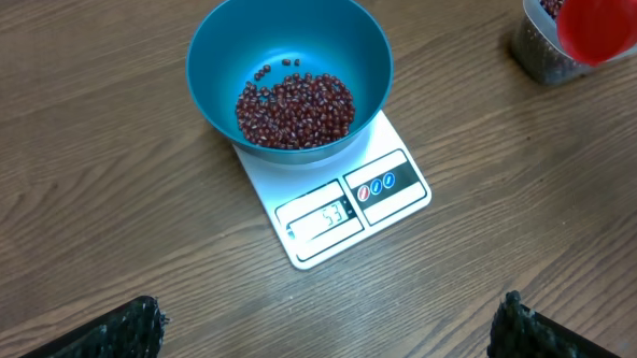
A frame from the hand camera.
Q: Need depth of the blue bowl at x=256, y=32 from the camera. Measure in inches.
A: 13.1 inches
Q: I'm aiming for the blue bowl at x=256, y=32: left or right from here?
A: left
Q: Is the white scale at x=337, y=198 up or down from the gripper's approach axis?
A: down
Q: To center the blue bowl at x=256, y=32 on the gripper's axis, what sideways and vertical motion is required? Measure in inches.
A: 2.9 inches to the left / 2.5 inches up
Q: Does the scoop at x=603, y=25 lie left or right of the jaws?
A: right
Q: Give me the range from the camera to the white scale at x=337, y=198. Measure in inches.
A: 13.1 inches
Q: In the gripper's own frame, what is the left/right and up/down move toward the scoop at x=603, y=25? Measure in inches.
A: 8.5 inches to the right / 2.8 inches up
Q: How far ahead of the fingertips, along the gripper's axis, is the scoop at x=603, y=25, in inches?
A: 9.3 inches
